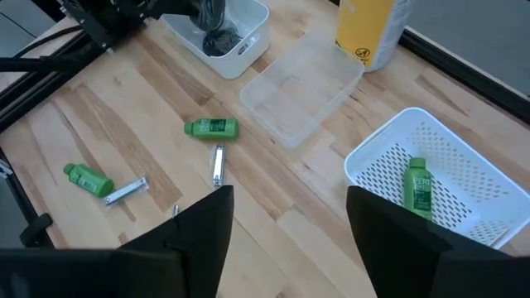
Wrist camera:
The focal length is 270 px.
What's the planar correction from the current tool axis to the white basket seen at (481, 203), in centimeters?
Shift 30.6 cm to the right and 15.2 cm down.
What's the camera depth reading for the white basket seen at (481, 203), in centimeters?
It's about 38.7 cm away.
